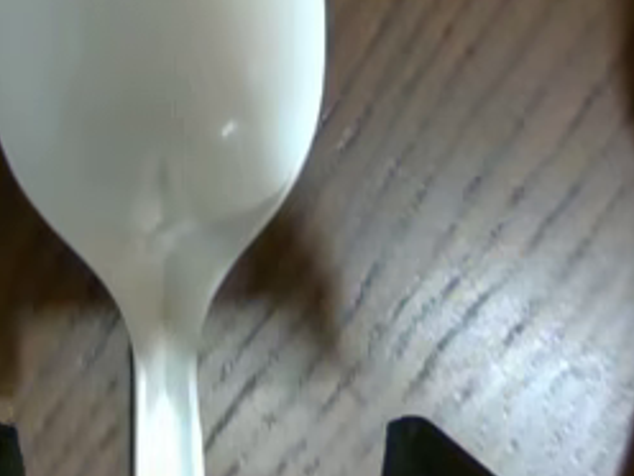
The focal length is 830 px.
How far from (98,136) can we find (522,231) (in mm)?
54

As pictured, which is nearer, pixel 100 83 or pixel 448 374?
pixel 100 83

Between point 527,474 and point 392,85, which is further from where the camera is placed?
point 527,474

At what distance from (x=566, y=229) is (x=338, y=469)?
0.143 feet

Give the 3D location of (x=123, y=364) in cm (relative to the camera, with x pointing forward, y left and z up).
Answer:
(10.5, 2.5, -1.6)

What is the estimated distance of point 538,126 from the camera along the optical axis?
0.338ft

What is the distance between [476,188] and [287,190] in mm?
24

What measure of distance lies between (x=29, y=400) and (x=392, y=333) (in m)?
0.048

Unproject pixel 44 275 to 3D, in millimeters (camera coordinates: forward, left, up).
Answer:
(99, 33, -5)

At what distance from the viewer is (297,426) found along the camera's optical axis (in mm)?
113

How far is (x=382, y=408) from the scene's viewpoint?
0.114 metres

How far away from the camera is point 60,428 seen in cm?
10.7

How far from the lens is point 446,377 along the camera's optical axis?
0.114 meters

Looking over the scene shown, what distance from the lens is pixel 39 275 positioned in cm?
9.8

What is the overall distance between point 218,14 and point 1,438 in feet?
0.166

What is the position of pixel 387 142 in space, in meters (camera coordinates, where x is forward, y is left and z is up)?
(0.100, -0.008, 0.011)

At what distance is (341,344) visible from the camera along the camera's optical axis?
0.110 m

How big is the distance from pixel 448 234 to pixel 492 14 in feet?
0.088

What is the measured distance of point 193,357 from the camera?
0.104 m

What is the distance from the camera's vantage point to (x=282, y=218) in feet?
0.333

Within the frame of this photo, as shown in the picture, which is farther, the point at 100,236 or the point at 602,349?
the point at 602,349
